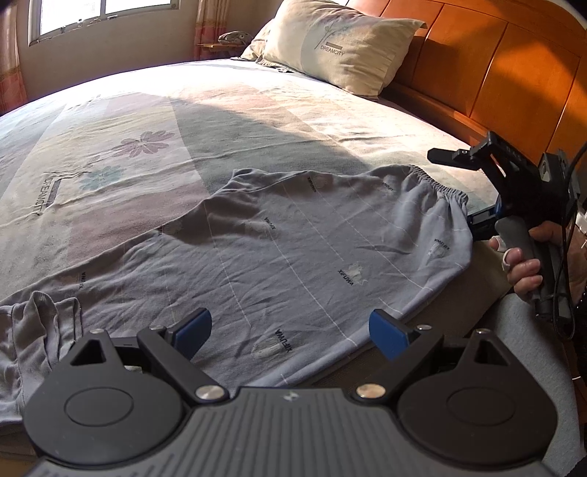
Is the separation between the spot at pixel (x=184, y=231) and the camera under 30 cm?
Yes
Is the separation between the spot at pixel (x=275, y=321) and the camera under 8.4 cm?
No
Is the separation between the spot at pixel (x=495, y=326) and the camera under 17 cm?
No
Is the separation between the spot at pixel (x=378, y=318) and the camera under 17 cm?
Yes
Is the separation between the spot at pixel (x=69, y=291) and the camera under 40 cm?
Yes
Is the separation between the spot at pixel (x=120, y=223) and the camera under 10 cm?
No
